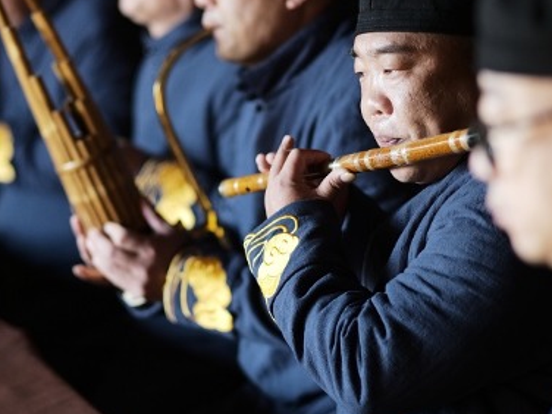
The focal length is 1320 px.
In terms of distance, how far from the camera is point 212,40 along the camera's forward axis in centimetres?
287

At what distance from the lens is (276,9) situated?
7.42ft

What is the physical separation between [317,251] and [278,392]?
25.2 inches

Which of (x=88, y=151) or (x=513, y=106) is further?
(x=88, y=151)

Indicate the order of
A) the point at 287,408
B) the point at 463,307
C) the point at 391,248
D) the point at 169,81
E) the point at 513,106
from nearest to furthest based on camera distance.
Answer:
the point at 513,106 < the point at 463,307 < the point at 391,248 < the point at 287,408 < the point at 169,81

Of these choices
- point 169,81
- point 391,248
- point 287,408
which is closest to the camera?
point 391,248

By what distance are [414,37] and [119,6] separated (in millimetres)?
1681

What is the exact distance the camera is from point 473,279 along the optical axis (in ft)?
4.95

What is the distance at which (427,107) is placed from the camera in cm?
167

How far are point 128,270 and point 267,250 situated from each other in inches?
24.0

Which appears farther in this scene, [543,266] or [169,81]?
[169,81]

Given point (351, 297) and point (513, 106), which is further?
point (351, 297)

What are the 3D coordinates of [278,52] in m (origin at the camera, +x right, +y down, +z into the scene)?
(0.00, -0.27, 2.29)

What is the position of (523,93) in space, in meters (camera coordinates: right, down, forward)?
(0.21, -0.10, 1.12)

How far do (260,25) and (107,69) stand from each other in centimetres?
99

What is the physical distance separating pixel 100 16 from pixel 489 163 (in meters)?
2.19

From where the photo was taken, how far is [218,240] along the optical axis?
95.5 inches

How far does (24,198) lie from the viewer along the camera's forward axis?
10.8ft

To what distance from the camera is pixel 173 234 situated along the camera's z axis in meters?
2.31

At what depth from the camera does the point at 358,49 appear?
1.73 metres

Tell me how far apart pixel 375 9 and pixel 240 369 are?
110 centimetres

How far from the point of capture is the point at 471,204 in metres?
1.58

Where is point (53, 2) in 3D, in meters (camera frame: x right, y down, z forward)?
(-0.57, -0.53, 3.36)
